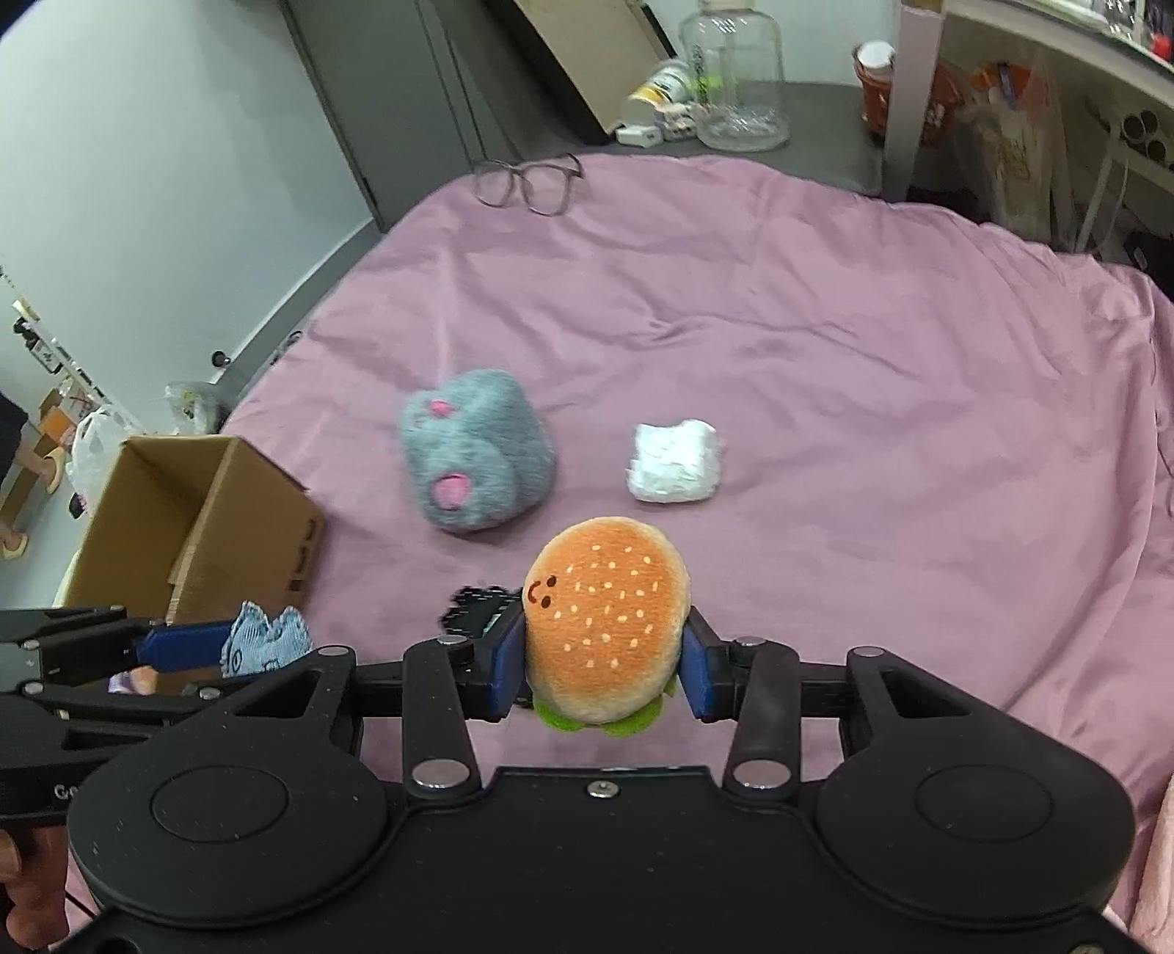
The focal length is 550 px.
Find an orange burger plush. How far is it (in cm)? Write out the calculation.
Position in the image: (605, 604)
Opposite edges: (527, 626), (682, 626)
Apparent size = 682 - 527 = 155 px
Actual size ~ 3.6 cm
Distance from the camera = focal length * actual size / apparent size = 550 * 3.6 / 155 = 12.8 cm
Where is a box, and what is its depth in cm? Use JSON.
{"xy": [234, 551], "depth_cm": 24.4}
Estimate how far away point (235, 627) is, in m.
0.176
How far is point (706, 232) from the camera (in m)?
0.403
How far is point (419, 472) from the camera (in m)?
0.263
